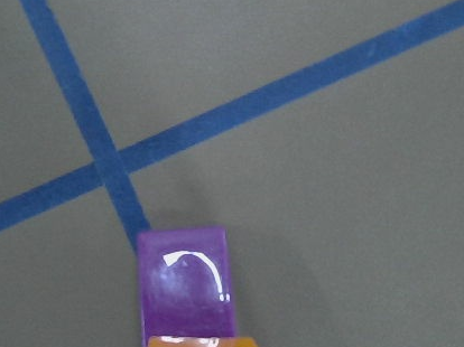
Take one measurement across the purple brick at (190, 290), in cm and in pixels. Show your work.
Physical span ≈ 3.1 cm
Opposite edges: (141, 294), (231, 288)
Apparent span = √((231 − 141)² + (294 − 288)²) = 90 px
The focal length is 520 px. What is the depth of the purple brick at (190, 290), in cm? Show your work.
Depth = focal length × physical span ÷ apparent span = 520 × 3.1 ÷ 90 = 17.9 cm
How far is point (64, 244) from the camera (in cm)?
20.3
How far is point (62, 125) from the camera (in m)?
0.203
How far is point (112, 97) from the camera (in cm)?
20.2
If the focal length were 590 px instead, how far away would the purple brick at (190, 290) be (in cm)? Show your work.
Depth = focal length × physical span ÷ apparent span = 590 × 3.1 ÷ 90 = 20.3 cm
